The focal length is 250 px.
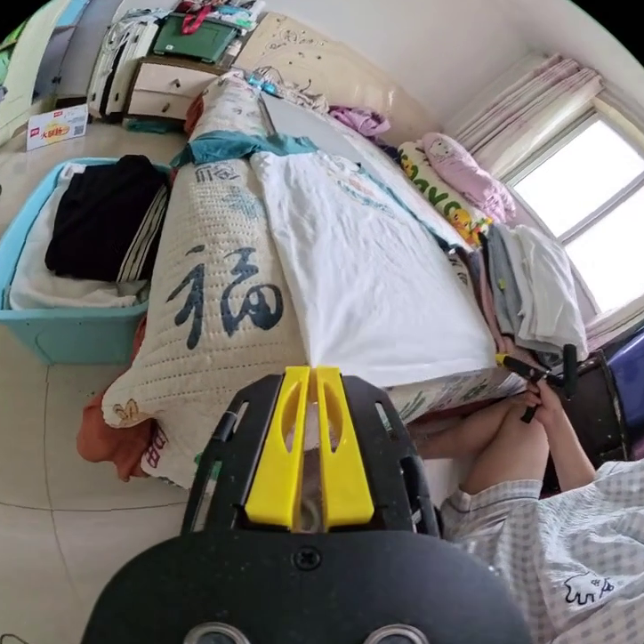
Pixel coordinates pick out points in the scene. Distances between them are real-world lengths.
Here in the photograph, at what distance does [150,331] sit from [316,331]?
14.0 centimetres

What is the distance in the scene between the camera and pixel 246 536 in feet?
0.136

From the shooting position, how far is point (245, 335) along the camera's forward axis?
177 mm

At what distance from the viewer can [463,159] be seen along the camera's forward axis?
1311mm

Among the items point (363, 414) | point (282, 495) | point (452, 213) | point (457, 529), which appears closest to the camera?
point (282, 495)

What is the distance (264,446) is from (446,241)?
77.1cm

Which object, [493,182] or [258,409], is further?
[493,182]

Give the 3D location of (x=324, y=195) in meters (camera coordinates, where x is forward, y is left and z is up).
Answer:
(0.388, -0.005, 0.209)

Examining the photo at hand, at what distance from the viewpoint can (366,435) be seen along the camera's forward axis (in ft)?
0.256

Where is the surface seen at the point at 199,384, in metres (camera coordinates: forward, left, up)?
(0.162, 0.089, -0.043)

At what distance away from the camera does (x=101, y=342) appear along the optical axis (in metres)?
0.357

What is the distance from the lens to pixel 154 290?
21.0cm

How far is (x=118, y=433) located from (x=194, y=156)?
1.245 ft

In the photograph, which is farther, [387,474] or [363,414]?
[363,414]

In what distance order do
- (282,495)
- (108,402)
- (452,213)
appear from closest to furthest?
(282,495) < (108,402) < (452,213)

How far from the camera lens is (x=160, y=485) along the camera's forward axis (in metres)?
0.392

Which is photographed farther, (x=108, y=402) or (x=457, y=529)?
(x=457, y=529)

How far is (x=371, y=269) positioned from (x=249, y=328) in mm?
191

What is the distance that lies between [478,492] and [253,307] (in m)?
0.559

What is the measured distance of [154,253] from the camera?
428mm

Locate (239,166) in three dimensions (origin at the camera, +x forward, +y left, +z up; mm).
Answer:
(335, 121, 242)

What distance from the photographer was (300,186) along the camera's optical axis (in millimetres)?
363

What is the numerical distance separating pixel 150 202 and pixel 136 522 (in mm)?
711
